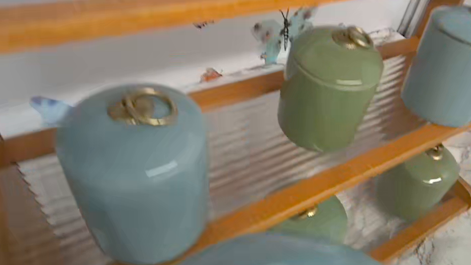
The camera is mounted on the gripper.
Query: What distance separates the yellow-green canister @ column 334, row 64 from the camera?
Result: Approx. 24.7 centimetres.
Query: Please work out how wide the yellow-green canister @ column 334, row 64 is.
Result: Approx. 6.9 centimetres.
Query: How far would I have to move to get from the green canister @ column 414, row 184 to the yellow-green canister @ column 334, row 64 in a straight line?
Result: Approx. 20.3 centimetres.
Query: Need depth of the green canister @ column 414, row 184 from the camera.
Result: Approx. 38.4 centimetres.
